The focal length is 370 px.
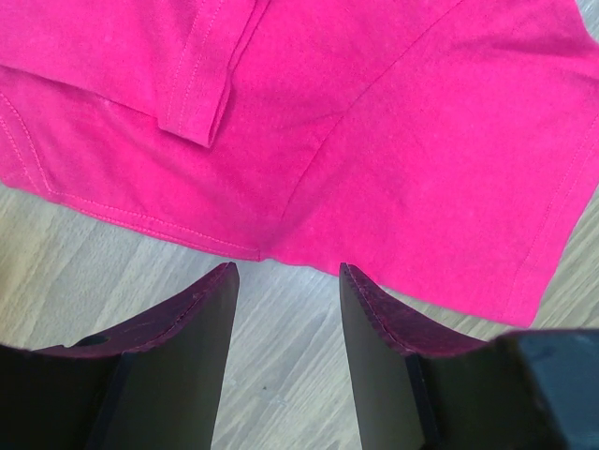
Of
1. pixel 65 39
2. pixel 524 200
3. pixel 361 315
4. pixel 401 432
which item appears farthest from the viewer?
pixel 524 200

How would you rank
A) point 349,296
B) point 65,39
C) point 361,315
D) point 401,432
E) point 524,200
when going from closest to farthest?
point 401,432 < point 361,315 < point 349,296 < point 65,39 < point 524,200

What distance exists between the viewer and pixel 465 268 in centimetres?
23.5

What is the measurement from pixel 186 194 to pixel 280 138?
62mm

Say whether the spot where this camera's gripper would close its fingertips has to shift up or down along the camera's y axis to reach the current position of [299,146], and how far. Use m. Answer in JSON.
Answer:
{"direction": "up", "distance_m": 0.062}

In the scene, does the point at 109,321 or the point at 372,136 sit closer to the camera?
the point at 372,136

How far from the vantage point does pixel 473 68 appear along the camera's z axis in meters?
0.198

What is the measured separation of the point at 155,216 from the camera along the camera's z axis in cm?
21.4

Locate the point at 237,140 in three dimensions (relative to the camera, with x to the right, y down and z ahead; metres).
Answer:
(-0.035, -0.049, 0.198)

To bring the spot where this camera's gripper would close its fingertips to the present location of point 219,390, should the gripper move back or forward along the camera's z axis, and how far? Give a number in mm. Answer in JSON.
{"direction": "back", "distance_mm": 29}

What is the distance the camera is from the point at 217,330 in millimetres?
116

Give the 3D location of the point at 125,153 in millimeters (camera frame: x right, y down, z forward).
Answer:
(-98, -43, 202)

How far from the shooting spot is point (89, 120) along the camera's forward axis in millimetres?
196

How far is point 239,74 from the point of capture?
0.191 metres

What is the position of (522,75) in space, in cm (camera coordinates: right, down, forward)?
(12.2, -8.6, 20.1)

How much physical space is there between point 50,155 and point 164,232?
0.073 m

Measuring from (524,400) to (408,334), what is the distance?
0.044m

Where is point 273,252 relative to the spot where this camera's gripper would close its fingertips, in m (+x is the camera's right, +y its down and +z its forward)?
(-0.011, -0.003, 0.073)

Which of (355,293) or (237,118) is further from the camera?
(237,118)

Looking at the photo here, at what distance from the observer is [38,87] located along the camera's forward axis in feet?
0.622

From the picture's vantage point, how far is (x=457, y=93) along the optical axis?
0.658 ft

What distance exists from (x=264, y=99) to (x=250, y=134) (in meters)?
0.020

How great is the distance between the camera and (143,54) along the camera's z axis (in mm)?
185

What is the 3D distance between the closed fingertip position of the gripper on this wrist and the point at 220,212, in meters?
0.078

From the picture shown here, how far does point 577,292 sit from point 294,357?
0.200 metres

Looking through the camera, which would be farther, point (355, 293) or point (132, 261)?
point (132, 261)
